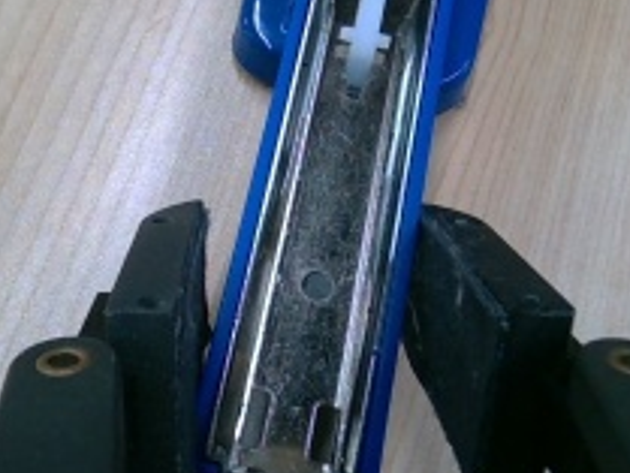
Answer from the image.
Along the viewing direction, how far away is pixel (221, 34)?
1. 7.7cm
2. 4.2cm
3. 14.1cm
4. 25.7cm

3. 14.1cm

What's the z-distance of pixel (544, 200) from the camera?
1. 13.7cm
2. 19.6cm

1. 13.7cm

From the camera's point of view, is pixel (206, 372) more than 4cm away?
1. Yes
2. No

1. Yes

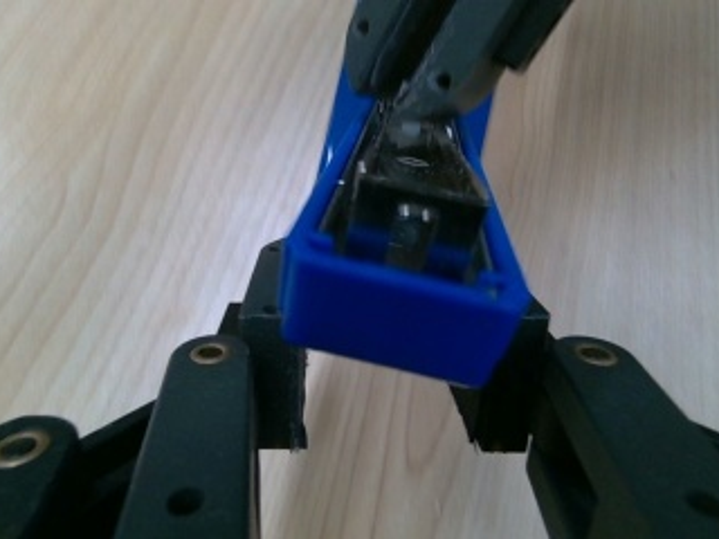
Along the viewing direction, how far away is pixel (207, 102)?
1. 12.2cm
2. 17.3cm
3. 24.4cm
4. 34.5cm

2. 17.3cm

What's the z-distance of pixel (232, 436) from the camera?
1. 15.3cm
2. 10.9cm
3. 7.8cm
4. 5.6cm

4. 5.6cm

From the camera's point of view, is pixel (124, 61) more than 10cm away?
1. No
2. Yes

2. Yes

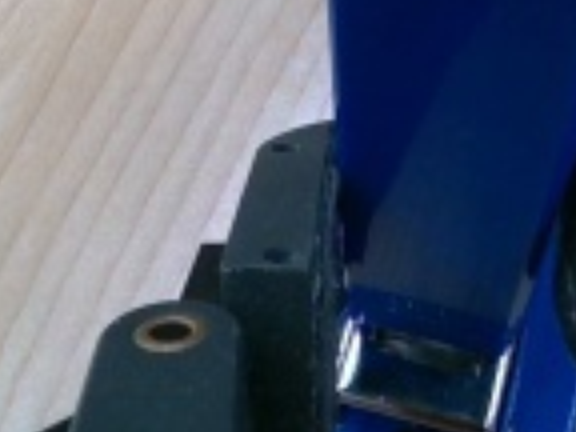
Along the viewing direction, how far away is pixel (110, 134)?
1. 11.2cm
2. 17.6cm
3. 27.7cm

2. 17.6cm

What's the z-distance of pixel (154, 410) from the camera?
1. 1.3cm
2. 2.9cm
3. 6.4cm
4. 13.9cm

3. 6.4cm

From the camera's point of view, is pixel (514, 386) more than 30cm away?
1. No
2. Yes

1. No

